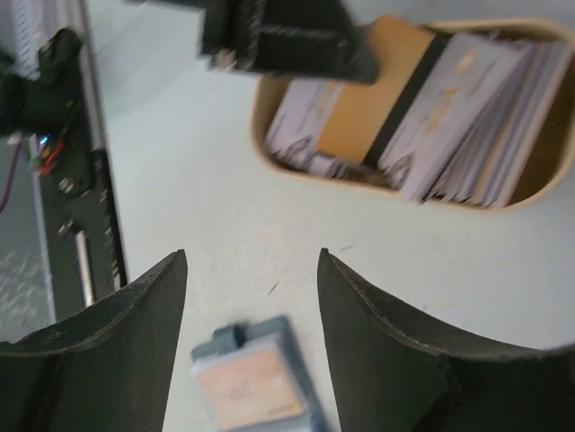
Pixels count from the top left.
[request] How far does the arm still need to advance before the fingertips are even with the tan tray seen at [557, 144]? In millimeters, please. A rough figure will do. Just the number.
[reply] 69
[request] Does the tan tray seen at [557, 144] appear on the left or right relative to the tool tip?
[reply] right
